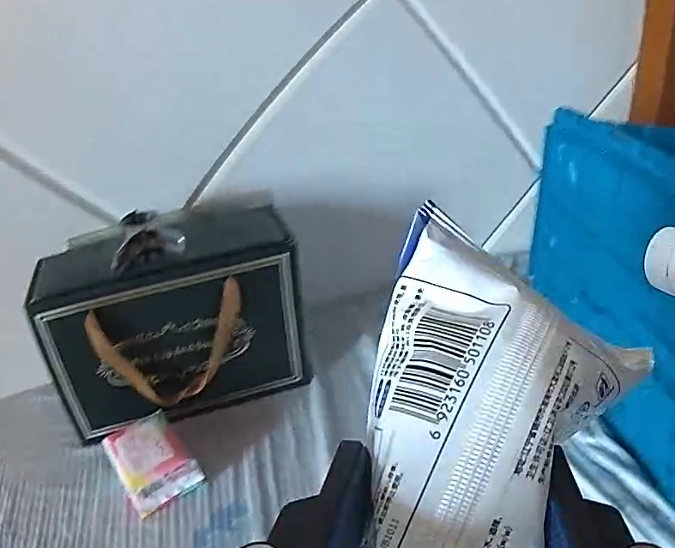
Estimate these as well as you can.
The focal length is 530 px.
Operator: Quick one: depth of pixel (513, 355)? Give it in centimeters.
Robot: 10.1 centimeters
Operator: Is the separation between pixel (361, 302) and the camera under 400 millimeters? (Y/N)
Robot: N
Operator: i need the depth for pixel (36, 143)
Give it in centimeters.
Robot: 49.9 centimeters
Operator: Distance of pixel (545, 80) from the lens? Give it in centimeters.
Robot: 72.6 centimeters
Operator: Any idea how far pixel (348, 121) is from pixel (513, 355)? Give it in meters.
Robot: 0.582 meters
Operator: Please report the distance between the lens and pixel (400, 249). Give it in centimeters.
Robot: 76.2 centimeters
